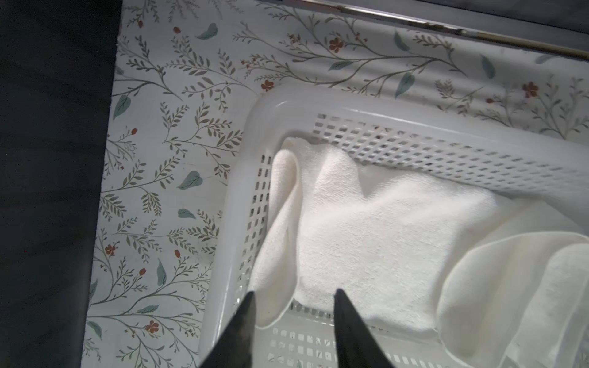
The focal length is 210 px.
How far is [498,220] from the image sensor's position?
0.718ft

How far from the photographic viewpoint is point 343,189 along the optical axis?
230 mm

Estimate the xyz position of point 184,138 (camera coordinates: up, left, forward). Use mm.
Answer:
(52, 135, 253)

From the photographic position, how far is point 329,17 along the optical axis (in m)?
0.24

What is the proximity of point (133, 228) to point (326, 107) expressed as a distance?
271 millimetres

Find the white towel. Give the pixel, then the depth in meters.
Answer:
(367, 229), 0.237 meters

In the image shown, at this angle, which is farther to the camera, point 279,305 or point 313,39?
point 313,39

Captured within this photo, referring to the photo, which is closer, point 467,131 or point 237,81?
point 467,131

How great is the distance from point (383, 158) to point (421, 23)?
0.563ft

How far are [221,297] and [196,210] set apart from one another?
0.14 metres

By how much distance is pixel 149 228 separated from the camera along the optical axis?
0.854 feet

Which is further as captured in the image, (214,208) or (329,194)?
(214,208)

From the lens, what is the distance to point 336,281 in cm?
24.3

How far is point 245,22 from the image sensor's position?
0.24 m

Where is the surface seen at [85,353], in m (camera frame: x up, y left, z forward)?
(-0.207, 0.274, 0.270)

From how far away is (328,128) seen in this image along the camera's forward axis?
183mm

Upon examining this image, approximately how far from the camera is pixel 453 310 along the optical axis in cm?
23.1

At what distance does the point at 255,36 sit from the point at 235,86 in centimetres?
5.9
